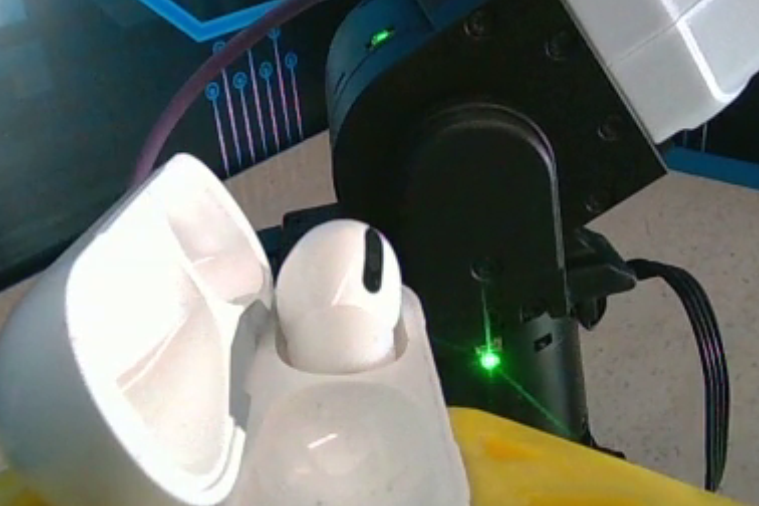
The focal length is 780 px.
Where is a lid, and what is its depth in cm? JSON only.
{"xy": [161, 300], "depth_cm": 6.9}
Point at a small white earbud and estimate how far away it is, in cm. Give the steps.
Position in the image: (340, 276)
Opposite edges: (276, 296), (400, 296)
Apparent size = 400 - 276 = 124 px
Physical size ≈ 1.4 cm
Distance from the camera = focal length · physical size / apparent size = 780 · 1.4 / 124 = 8.8 cm
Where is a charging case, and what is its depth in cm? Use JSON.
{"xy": [153, 406], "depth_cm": 5.9}
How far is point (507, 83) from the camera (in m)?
0.160
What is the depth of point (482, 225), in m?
0.159
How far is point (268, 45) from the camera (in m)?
0.840
